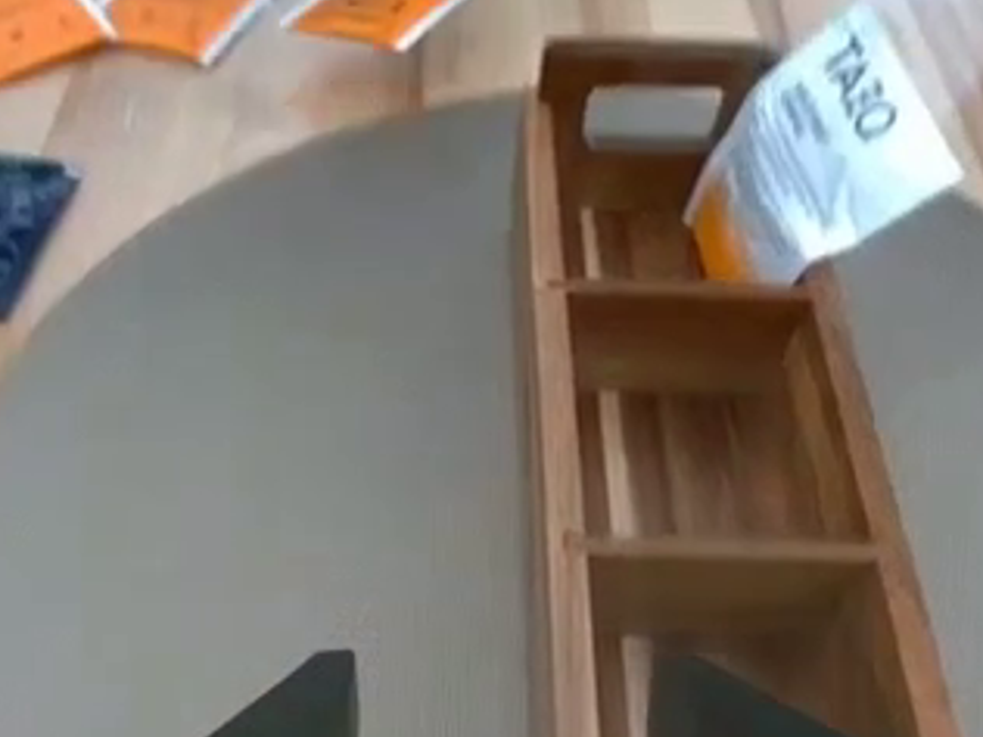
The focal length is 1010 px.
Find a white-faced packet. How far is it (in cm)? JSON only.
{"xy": [835, 144], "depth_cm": 26.0}
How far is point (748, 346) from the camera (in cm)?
26.9
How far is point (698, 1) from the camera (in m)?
0.426
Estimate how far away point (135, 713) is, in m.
0.248
